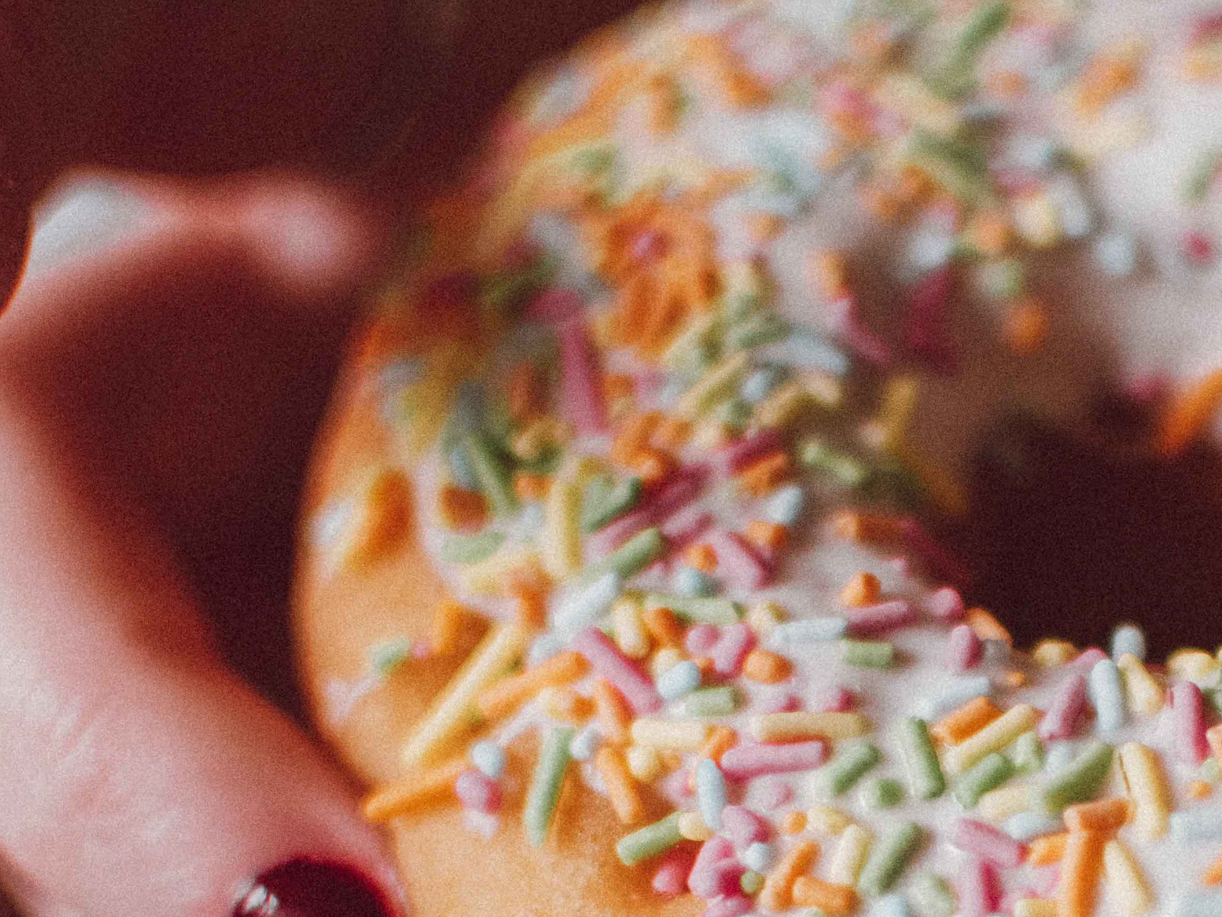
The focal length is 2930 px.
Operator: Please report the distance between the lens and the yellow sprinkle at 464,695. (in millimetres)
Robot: 161mm
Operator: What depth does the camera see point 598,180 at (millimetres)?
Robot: 185mm
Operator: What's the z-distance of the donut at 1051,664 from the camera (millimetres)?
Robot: 161mm
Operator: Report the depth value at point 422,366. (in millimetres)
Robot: 179mm
